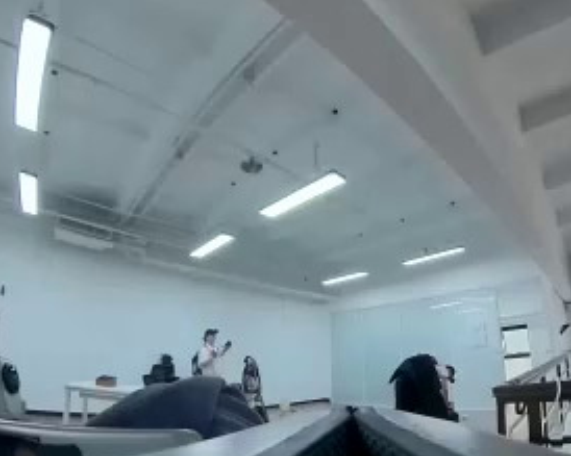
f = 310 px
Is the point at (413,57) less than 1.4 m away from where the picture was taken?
yep

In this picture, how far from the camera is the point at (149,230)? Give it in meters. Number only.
5.026

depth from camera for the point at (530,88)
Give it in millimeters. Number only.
2447

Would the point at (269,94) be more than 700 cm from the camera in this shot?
nope

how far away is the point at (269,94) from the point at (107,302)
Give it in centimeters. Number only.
399.5

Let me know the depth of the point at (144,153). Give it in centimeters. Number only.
360.6

